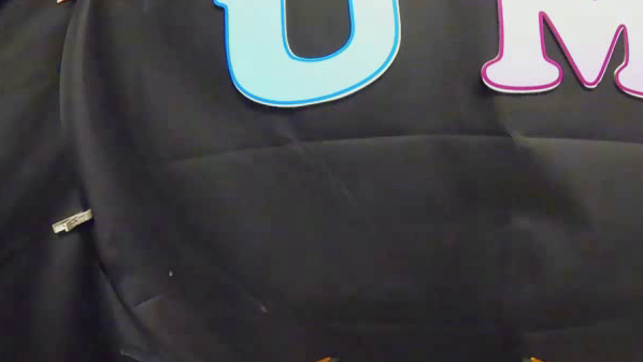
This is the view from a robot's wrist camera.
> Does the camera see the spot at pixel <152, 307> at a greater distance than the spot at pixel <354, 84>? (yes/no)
yes
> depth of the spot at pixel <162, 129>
0.611 m
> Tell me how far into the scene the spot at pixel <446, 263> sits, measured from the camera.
0.504 m
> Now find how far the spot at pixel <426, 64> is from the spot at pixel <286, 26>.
0.225 m
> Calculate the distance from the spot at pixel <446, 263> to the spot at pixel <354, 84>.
0.341 m
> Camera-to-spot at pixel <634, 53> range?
0.333 m
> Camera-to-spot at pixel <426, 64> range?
0.450 m
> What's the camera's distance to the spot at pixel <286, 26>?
0.498 m
